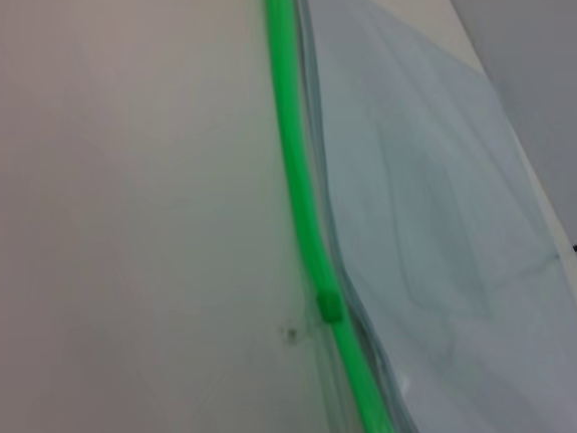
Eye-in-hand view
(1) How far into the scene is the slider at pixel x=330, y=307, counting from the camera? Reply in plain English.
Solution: Somewhere near 24 cm.
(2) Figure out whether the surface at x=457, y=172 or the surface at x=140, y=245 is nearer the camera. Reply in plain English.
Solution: The surface at x=140, y=245.
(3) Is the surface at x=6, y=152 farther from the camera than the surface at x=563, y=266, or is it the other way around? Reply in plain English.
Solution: The surface at x=563, y=266 is further away.
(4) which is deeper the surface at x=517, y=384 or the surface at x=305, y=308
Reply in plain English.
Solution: The surface at x=517, y=384 is the farther one.
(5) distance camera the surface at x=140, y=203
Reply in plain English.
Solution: 20 cm.
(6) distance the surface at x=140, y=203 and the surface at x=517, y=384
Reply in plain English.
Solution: Around 21 cm.
